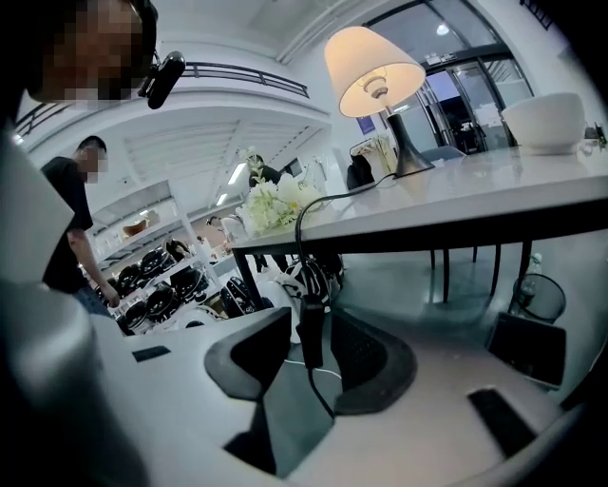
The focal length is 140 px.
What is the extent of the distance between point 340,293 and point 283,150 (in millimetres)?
4535

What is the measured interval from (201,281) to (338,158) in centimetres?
335.4

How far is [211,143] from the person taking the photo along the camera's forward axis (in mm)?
2199

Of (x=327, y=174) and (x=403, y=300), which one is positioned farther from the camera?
(x=327, y=174)

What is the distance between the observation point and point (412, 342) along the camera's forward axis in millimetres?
508

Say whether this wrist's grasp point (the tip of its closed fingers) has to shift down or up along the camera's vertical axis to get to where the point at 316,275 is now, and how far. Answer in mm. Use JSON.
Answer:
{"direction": "down", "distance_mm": 184}

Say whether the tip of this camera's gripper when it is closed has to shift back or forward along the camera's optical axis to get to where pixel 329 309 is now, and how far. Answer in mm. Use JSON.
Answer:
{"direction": "forward", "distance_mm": 786}

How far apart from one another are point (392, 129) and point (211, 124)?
2.849 metres

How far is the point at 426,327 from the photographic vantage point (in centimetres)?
53.6

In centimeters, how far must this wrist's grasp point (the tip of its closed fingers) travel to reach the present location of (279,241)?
6.8

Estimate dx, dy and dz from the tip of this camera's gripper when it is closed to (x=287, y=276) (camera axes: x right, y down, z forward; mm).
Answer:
(-127, 174, 766)

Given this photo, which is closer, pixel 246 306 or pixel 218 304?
pixel 246 306

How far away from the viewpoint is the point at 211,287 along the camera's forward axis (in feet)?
4.319

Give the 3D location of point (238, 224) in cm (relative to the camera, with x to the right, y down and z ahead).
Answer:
(-141.1, -29.8, 273.0)

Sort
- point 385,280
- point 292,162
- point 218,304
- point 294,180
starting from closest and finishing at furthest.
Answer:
1. point 294,180
2. point 385,280
3. point 218,304
4. point 292,162

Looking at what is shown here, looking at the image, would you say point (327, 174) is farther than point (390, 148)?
Yes

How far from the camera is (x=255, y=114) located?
1748mm

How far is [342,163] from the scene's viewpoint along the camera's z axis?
9.861 ft

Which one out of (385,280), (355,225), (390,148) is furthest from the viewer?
(390,148)

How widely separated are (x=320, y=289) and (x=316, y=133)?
383.5 cm

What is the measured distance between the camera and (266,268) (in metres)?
3.137

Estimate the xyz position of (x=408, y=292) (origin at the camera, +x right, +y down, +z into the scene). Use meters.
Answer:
(0.649, 0.343, 0.796)

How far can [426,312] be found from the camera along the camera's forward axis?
24.00 inches

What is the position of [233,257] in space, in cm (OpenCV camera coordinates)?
(-125.8, 29.2, 222.4)

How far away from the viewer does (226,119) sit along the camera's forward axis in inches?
70.76

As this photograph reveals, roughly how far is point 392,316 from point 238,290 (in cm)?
115.4

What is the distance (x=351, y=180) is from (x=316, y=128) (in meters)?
1.688
